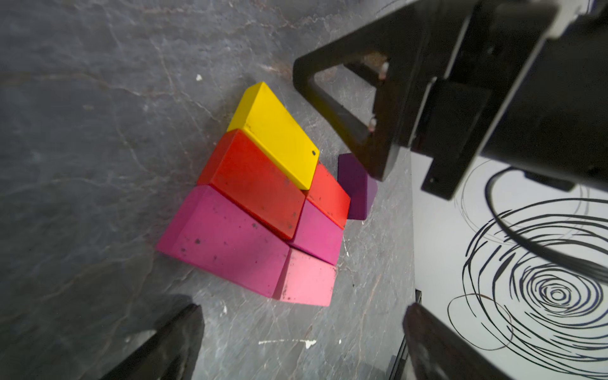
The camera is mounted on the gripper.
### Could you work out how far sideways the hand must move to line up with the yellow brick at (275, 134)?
Left 14 millimeters

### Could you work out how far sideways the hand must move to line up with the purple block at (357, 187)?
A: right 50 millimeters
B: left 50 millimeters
A

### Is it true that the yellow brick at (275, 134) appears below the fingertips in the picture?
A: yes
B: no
B

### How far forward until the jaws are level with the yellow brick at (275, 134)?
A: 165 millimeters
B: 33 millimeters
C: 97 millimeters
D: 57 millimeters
D

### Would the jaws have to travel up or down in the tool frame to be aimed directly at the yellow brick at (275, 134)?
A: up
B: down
A

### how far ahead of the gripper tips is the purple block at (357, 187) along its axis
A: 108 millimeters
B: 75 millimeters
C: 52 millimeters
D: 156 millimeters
A

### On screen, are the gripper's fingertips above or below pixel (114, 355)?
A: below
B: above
B

